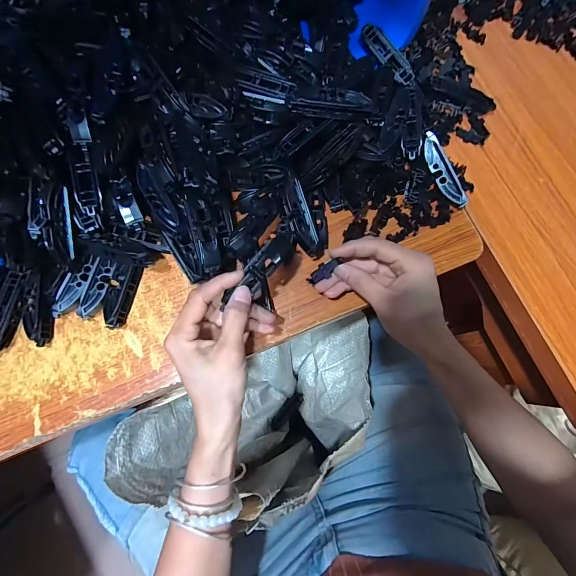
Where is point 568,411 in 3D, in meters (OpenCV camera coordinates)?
(0.272, 0.120, 0.322)

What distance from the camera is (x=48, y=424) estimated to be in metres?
0.293

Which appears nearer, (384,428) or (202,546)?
(202,546)

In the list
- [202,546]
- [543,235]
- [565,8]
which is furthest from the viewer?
[565,8]

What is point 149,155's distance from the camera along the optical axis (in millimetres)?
290

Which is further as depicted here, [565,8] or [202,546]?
[565,8]

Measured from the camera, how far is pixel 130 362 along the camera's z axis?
1.010 ft

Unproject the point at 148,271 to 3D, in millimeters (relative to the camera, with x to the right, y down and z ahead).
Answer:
(-139, -16, 330)

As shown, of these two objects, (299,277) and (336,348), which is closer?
(299,277)

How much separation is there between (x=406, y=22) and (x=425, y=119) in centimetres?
10.4

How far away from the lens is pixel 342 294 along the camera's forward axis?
1.015 feet

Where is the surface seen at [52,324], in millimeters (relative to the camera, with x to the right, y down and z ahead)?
(-221, 34, 311)

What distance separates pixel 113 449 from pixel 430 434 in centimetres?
38.1

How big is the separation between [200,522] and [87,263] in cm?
24.4

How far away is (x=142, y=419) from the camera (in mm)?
440

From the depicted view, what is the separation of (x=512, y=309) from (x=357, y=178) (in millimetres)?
208

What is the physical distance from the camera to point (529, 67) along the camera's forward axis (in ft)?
1.292

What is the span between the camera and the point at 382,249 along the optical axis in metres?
0.273

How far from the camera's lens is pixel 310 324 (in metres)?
0.317

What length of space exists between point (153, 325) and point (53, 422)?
0.387ft

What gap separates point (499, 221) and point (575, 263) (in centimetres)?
8.6

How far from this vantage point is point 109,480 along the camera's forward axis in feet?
1.226

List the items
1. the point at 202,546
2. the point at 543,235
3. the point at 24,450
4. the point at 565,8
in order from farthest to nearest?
the point at 565,8 → the point at 543,235 → the point at 24,450 → the point at 202,546
